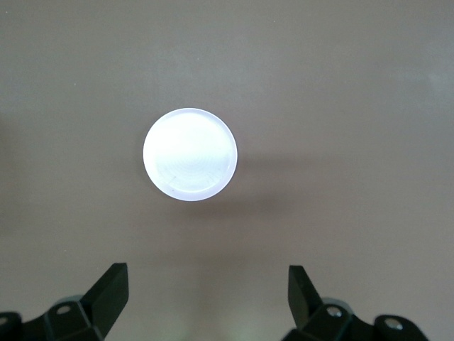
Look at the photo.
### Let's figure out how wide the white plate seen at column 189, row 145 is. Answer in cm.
18.5

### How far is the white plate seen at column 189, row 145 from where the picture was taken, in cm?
55.0

